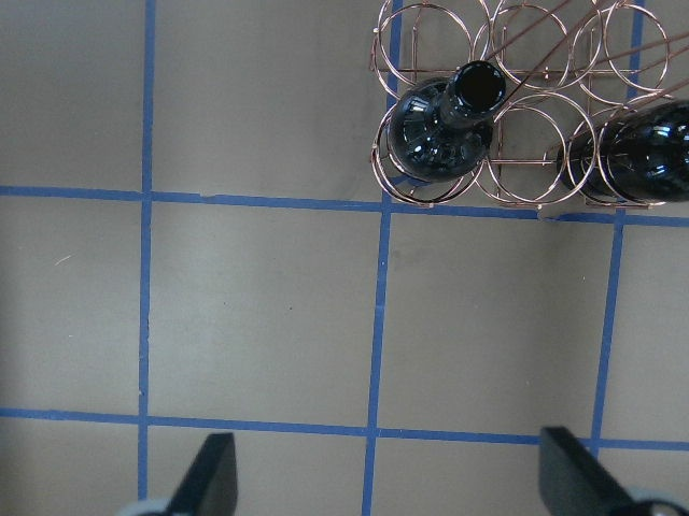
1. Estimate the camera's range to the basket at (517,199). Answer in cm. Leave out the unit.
45.6
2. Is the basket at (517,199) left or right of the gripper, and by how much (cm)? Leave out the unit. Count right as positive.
14.3
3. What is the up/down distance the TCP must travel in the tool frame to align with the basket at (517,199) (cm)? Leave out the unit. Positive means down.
-8.4
